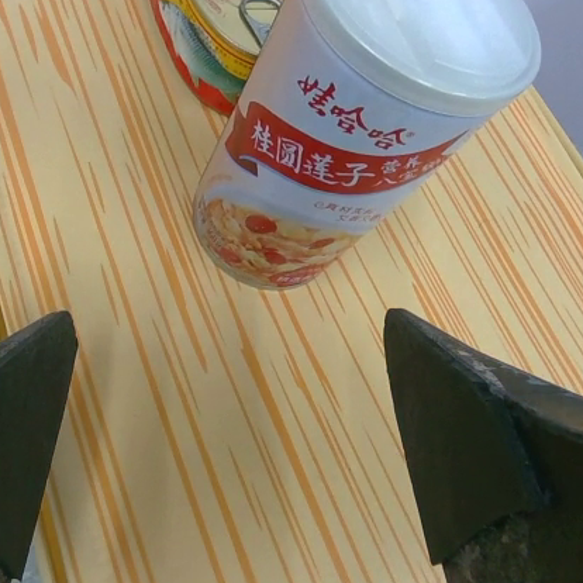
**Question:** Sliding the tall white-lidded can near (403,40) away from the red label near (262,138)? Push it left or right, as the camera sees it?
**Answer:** right

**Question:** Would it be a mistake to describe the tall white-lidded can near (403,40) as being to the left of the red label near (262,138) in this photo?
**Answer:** yes

